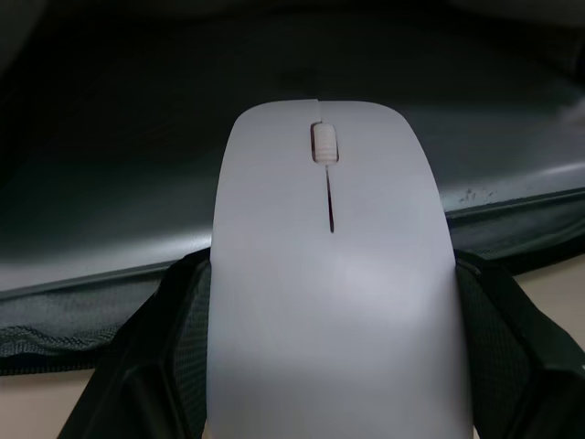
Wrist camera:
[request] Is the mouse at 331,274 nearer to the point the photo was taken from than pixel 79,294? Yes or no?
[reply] Yes.
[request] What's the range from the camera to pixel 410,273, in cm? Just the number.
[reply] 7.8
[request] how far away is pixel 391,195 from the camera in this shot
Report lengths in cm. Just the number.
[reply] 8.8
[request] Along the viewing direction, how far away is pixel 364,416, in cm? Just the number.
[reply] 7.0
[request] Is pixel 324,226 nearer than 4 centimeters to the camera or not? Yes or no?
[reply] No.
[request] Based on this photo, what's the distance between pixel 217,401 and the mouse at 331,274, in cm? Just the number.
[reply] 3.5
